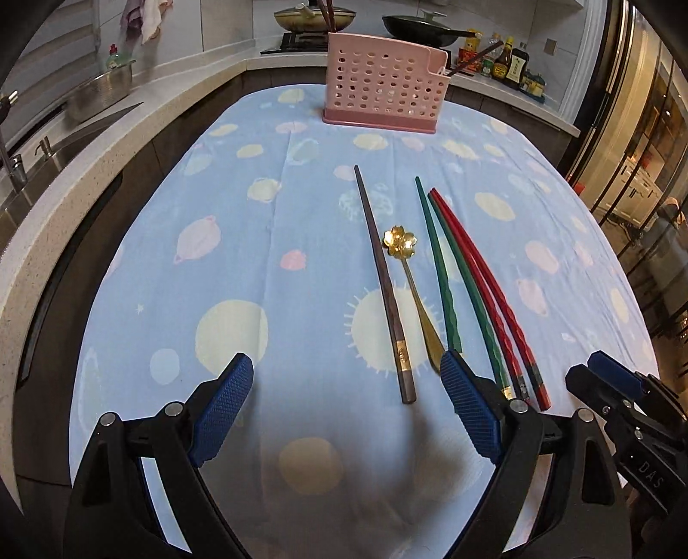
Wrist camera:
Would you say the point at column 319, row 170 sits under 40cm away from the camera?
Yep
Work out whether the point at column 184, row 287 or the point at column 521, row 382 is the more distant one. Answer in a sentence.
Of the point at column 184, row 287 and the point at column 521, row 382, the one sitting further away is the point at column 184, row 287.
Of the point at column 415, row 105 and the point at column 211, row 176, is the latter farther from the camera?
Nope
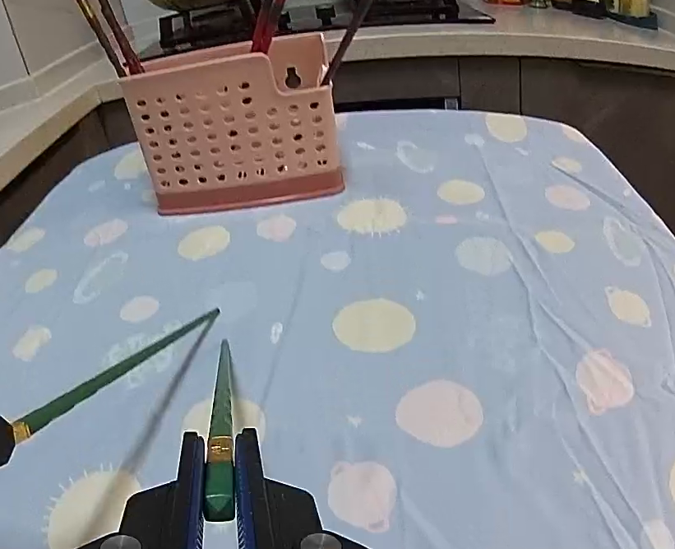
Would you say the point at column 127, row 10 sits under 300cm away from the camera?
Yep
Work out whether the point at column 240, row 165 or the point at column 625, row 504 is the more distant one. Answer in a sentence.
Of the point at column 240, row 165 and the point at column 625, row 504, the one sitting further away is the point at column 240, row 165.
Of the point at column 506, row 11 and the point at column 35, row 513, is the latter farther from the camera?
Nope
